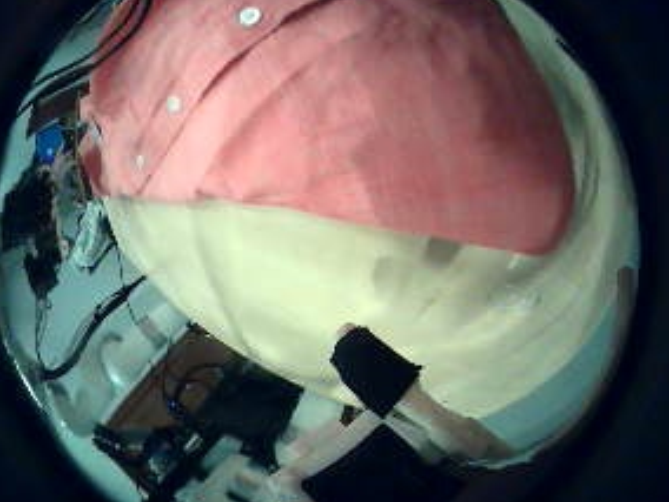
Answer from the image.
From this vantage point, how far off is the spot at pixel (279, 281) (cm)? A rough figure will do. Digits only. 15
From this vantage point, how far off is the spot at pixel (168, 338) (cm)? A rough figure will do. Digits only. 31
From this vantage point, how far off is the spot at pixel (191, 234) (cm)? A rough figure will do. Digits only. 16
From this vantage point, how far off is the spot at pixel (236, 213) (cm)? A rough figure will do. Digits only. 12
